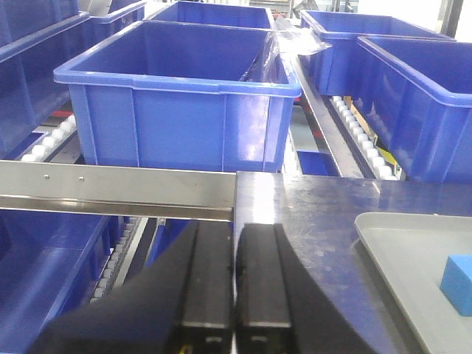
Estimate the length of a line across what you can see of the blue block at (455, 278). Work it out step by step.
True size ≈ 4.3 cm
Edge pixels: (455, 254), (455, 308)
Apparent size = 308 - 254 = 54 px
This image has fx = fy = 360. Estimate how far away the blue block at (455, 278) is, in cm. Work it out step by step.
Distance from the camera = focal length · true size / apparent size = 360 · 4.3 / 54 = 28.7 cm
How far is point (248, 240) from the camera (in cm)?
10.5
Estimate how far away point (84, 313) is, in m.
0.065
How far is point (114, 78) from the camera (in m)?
0.501
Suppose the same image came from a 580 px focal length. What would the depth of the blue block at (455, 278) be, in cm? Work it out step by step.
Distance from the camera = focal length · true size / apparent size = 580 · 4.3 / 54 = 46.2 cm
